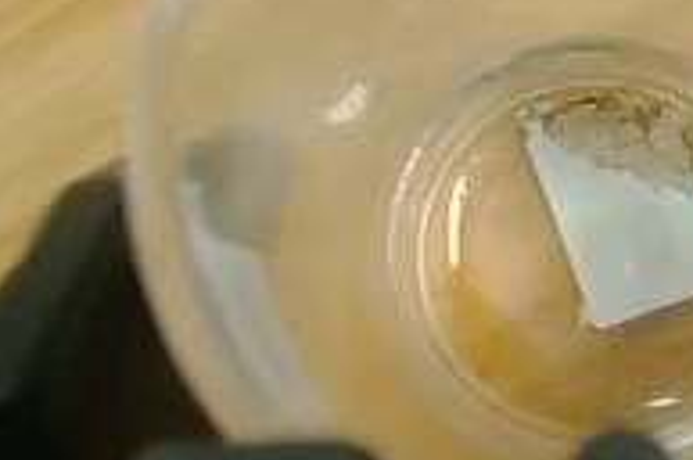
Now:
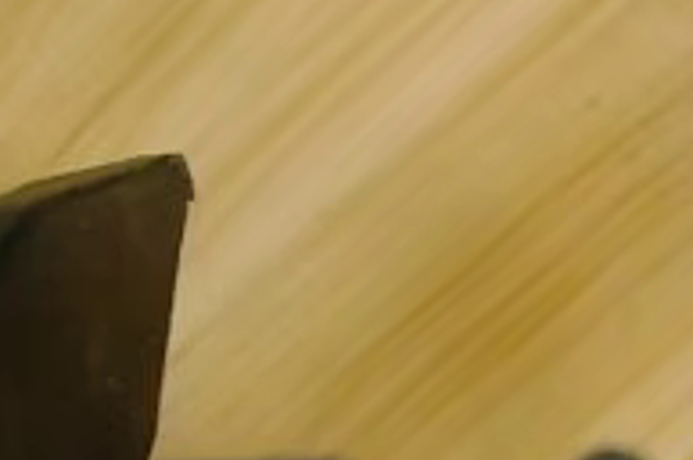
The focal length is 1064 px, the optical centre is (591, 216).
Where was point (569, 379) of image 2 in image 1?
out of view
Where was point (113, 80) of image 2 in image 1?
out of view
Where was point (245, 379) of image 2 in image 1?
out of view
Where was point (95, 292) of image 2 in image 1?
on the gripper
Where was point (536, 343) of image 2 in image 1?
out of view
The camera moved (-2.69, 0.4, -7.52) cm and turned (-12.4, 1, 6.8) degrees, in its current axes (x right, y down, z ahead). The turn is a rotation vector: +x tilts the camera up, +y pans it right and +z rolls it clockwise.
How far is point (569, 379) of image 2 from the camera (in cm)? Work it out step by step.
Same point in image 1: out of view, so can't triangulate
Depth ≈ 23.5 cm
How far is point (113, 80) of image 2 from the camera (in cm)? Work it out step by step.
Same point in image 1: out of view, so can't triangulate
Depth ≈ 22.6 cm
